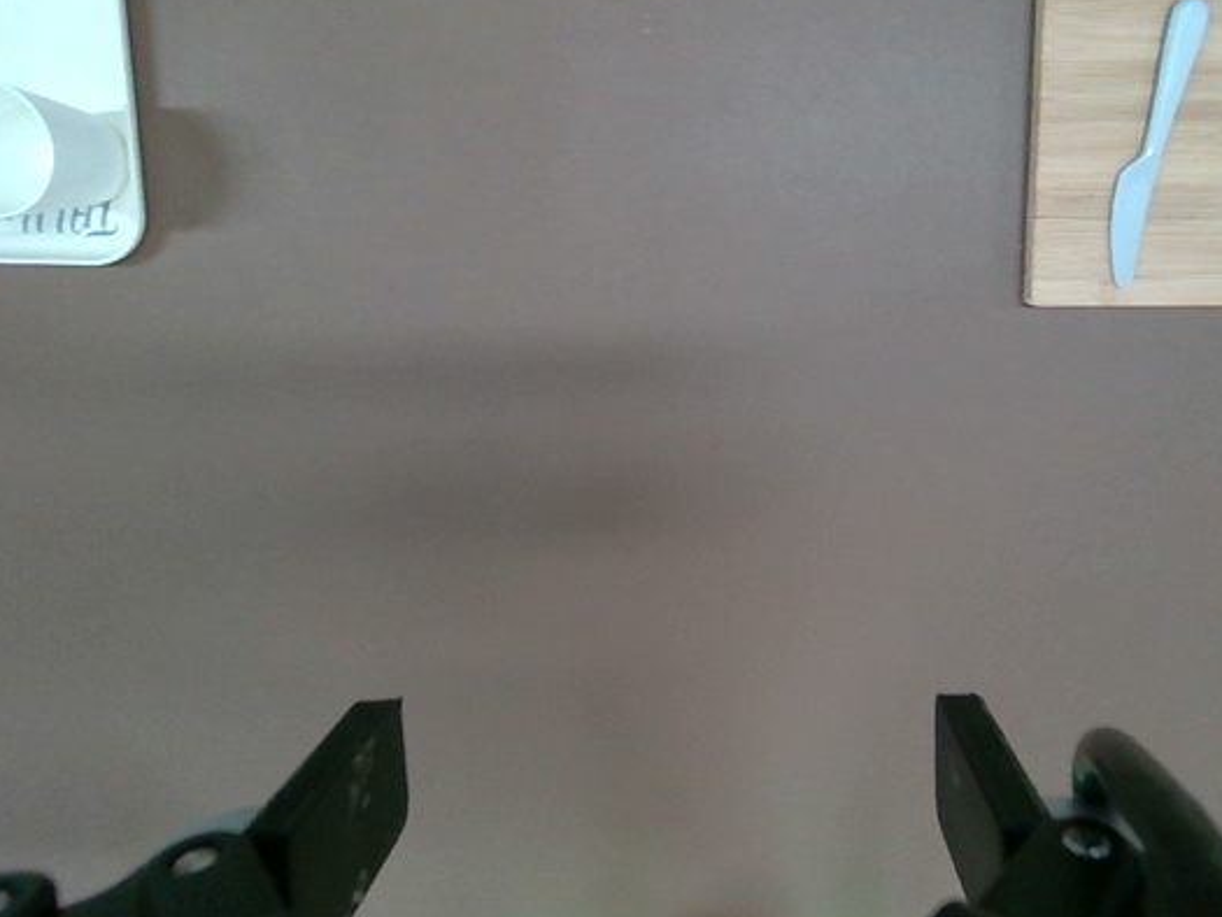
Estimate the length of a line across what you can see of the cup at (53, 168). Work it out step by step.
True size ≈ 6.0 cm
Edges: (53, 101), (53, 208)
Apparent size = 208 - 101 = 107 px
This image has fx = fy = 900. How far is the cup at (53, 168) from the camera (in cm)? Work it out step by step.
Distance from the camera = focal length * true size / apparent size = 900 * 6.0 / 107 = 50.5 cm
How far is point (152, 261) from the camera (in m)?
0.584
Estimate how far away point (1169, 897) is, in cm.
9.2
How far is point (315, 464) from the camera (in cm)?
60.6
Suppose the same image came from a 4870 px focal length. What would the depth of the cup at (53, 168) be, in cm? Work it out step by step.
Distance from the camera = focal length * true size / apparent size = 4870 * 6.0 / 107 = 273.1 cm
